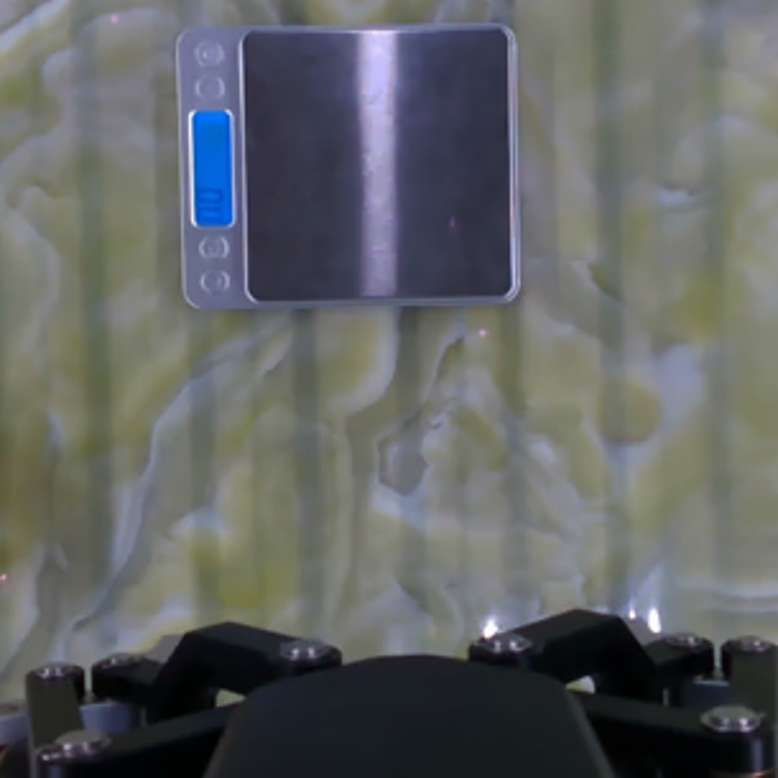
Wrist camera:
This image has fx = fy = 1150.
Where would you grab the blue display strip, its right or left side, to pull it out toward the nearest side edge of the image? Left
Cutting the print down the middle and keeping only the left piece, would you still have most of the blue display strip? Yes
